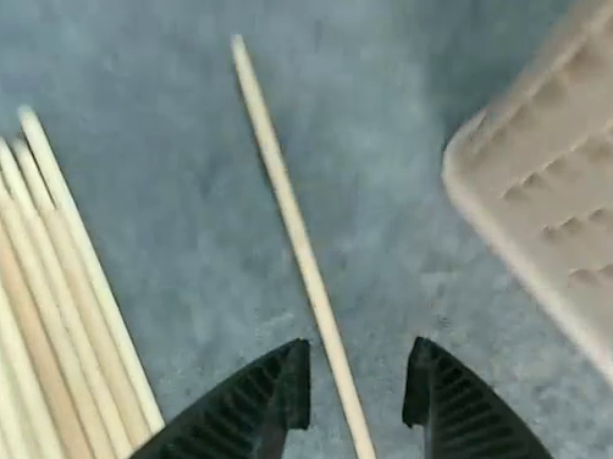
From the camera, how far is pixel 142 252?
189 mm

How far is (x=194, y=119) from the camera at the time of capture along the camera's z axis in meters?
0.198

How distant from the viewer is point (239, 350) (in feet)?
0.602

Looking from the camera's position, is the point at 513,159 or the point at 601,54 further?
the point at 513,159

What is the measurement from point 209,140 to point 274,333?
0.071 metres

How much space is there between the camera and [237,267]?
0.619 ft

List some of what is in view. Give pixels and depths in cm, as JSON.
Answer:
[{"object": "lone chopstick", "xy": [287, 194], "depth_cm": 19.1}, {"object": "basket", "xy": [608, 177], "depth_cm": 11.7}]

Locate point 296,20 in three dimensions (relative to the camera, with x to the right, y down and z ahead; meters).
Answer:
(-0.004, -0.076, 0.206)

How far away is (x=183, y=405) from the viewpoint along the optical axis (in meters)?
0.181

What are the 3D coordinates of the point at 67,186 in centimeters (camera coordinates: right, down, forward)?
(-8.0, -1.4, 19.3)

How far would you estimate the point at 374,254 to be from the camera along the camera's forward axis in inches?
7.48

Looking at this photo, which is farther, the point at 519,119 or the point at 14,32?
the point at 14,32

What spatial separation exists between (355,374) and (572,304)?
0.075m

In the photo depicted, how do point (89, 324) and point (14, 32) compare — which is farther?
point (14, 32)

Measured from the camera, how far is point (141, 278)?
0.188m

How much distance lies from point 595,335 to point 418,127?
0.094m

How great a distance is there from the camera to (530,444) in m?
0.088

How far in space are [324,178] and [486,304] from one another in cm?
7.2
